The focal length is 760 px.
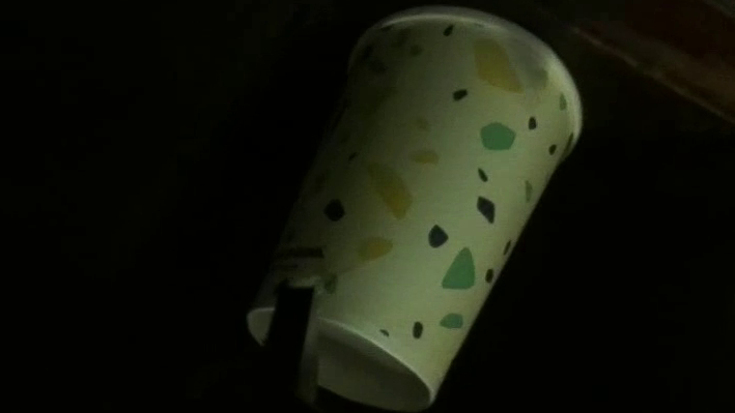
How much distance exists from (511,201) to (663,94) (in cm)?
6.1

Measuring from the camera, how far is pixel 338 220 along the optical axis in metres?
0.215

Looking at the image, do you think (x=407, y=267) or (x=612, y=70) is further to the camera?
(x=612, y=70)

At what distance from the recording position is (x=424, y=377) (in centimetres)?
20.7

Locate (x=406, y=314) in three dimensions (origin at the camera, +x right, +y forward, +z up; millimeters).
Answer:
(11, 204, -29)

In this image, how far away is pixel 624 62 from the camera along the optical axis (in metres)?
0.235

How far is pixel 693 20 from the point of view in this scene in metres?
0.217

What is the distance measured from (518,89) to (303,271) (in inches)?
3.39

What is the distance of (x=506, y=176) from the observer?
0.226 meters

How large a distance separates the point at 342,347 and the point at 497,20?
0.111 metres

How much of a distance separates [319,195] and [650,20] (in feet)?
0.359

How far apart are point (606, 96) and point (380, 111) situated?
0.076 m

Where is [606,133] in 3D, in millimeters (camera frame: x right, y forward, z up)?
(81, 255, 25)

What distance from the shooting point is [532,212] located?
26.6 cm

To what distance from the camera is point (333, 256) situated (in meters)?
0.210

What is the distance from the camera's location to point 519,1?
23.0 cm

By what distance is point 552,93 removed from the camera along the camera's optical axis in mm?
239

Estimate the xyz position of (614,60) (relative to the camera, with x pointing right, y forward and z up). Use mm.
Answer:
(77, 235, 45)

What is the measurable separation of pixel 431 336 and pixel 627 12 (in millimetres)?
111
